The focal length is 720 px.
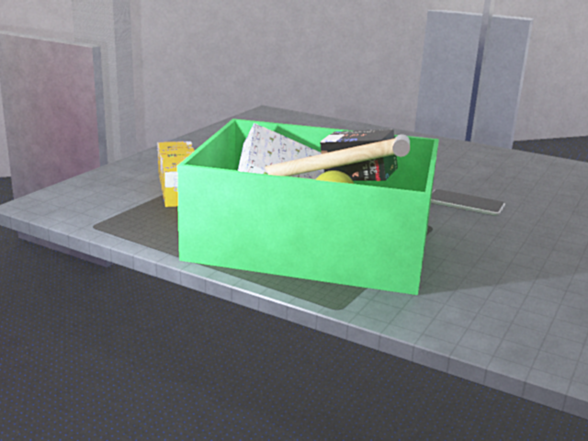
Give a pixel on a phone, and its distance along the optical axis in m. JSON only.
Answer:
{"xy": [467, 202], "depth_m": 1.506}

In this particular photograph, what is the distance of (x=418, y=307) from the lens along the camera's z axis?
1.113 metres

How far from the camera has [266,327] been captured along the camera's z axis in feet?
8.568

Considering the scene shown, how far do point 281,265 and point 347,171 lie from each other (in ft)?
0.684

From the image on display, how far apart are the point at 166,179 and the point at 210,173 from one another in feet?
0.960

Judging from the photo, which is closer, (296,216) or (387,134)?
(296,216)

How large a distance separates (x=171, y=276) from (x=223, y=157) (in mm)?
280

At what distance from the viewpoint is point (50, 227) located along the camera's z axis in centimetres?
132.5

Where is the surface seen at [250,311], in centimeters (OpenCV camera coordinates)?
(-16.4, 34.3, 270.8)

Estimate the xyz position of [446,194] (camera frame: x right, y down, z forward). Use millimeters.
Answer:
(325, -56, 1546)

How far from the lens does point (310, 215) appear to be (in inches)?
44.73

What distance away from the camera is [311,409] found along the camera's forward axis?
7.200 feet

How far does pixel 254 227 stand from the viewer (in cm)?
116.6

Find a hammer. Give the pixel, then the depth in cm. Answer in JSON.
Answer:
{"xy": [342, 157], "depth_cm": 118.9}

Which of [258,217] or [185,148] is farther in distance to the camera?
[185,148]

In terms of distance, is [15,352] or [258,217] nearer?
[258,217]

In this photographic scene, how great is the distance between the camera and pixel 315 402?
2224mm

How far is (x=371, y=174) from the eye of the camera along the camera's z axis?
1.236 m

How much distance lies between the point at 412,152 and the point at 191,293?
163.4cm
